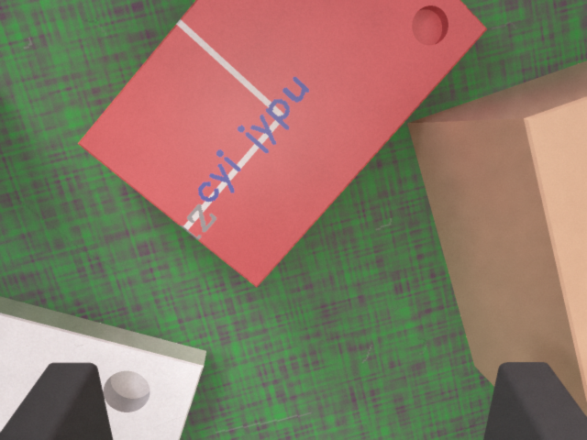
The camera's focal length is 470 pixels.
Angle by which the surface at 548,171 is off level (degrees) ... 0
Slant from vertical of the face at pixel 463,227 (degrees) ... 0
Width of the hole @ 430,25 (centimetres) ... 1.0
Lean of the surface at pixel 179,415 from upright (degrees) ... 90
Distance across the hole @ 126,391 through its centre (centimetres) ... 1.4
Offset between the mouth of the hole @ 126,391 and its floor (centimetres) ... 0.8
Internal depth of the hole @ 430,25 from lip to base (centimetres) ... 0.4
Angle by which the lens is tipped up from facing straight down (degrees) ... 12
